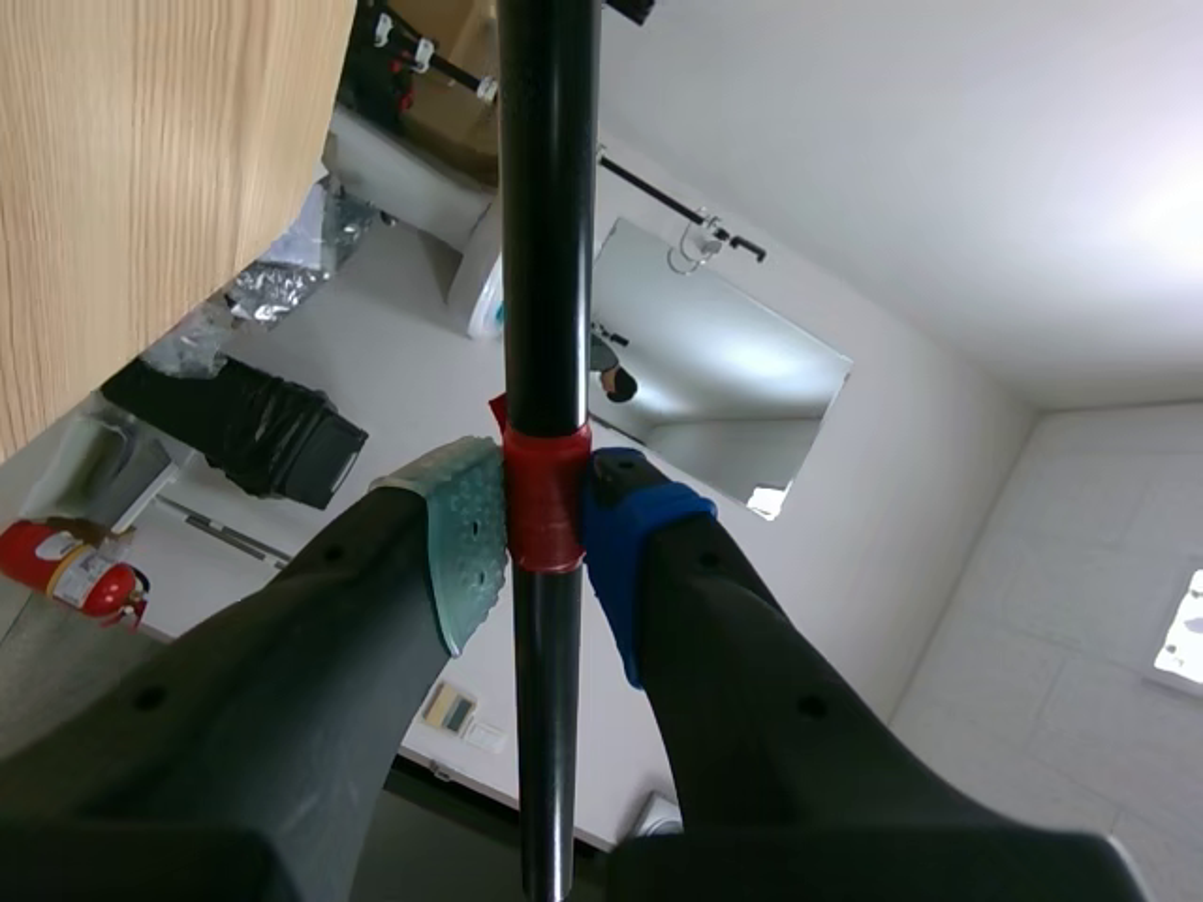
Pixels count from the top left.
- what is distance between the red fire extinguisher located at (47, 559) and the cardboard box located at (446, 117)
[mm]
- 1504 mm
